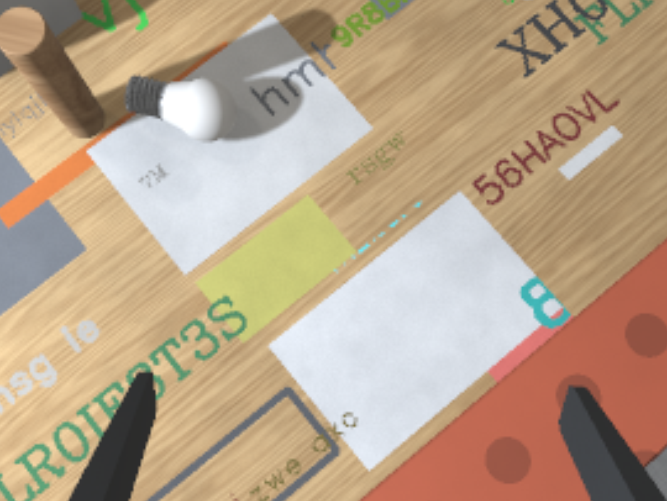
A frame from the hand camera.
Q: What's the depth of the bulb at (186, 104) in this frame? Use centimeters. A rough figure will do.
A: 28 centimetres
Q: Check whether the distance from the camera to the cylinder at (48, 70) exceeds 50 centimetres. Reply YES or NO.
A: NO
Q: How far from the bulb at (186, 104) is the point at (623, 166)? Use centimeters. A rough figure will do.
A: 20 centimetres
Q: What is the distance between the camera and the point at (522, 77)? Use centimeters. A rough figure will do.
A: 32 centimetres
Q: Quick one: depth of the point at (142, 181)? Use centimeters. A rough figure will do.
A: 30 centimetres
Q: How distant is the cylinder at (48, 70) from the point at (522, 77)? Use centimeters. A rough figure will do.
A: 21 centimetres
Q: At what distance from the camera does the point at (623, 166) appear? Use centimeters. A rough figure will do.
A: 31 centimetres
